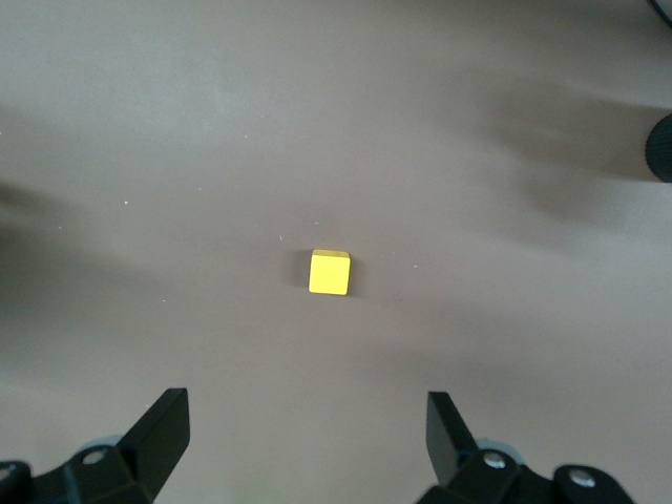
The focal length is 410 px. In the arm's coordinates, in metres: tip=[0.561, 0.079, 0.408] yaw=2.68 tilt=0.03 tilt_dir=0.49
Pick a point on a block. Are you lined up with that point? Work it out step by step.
Block: at (330, 265)
Where the gripper would land: (331, 261)
Error right in the picture ≈ -0.002 m
Error up in the picture ≈ -0.004 m
Picture right, in the arm's axes = (cos(yaw), sin(yaw)) = (cos(2.68), sin(2.68)) = (-0.895, 0.445)
Picture up, in the arm's axes = (-sin(yaw), cos(yaw)) = (-0.445, -0.895)
Move = error right * picture right + error up * picture up = -0.002 * (-0.895, 0.445) + (-0.004) * (-0.445, -0.895) = (0.004, 0.003) m
Goal = tip + move = (0.561, 0.079) + (0.004, 0.003) = (0.565, 0.082) m
Distance to move = sqrt(0.004^2 + 0.003^2) = 0.005 m
Lined up (within 0.02 m)? 0.005 < 0.02, so yes
